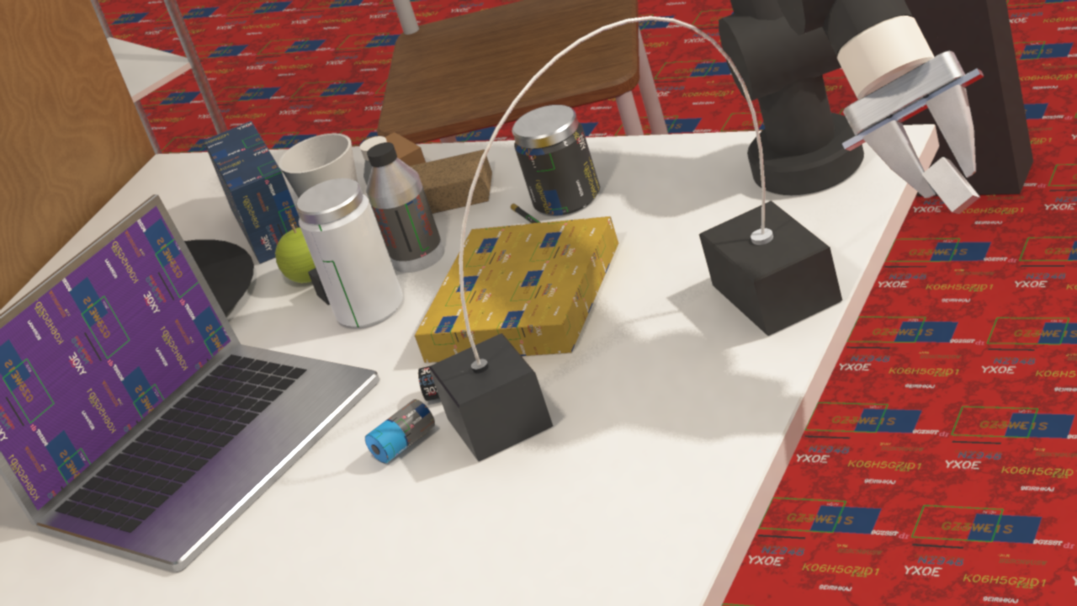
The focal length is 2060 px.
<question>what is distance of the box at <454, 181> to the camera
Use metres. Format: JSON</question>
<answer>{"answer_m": 2.31}</answer>
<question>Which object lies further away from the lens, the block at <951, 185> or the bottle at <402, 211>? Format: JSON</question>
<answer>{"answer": "bottle"}</answer>
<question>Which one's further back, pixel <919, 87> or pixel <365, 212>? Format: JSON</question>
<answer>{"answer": "pixel <365, 212>"}</answer>
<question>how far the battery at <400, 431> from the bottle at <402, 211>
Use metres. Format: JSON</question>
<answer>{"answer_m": 0.34}</answer>
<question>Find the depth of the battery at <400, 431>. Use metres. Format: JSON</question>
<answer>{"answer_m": 1.93}</answer>
